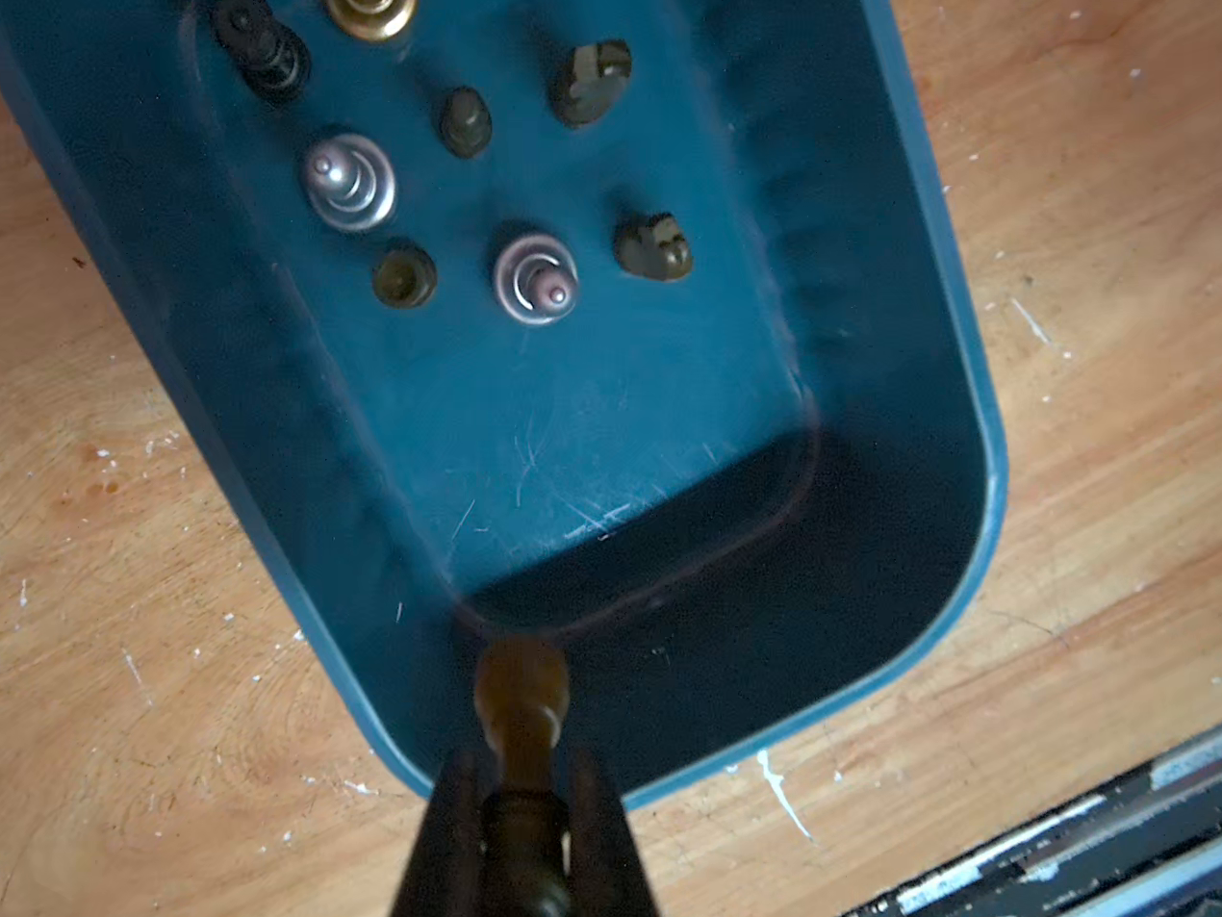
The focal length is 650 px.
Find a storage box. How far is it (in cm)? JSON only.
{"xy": [582, 436], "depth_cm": 21.0}
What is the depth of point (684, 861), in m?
0.249
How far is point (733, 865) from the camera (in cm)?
25.1
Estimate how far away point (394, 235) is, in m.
0.192
